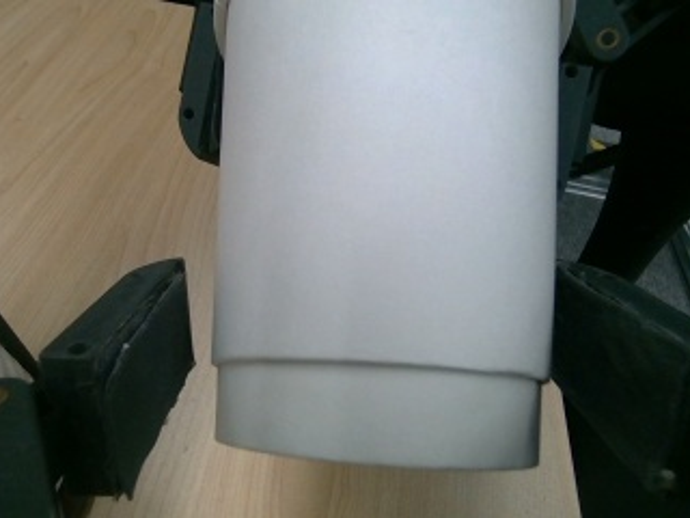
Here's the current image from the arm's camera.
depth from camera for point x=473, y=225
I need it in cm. From where the picture was taken, point x=473, y=225 is about 6.4 centimetres away.
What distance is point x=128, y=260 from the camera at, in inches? Seen from the camera, point x=128, y=260 lies at a depth of 10.5 inches.
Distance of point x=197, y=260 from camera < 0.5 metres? yes
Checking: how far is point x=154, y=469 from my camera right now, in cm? The distance between the lens and point x=154, y=469 is 20.5 centimetres.
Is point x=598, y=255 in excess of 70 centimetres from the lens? no
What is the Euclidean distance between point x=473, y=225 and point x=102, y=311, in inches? The distance from point x=473, y=225 to point x=102, y=311 is 2.4 inches.
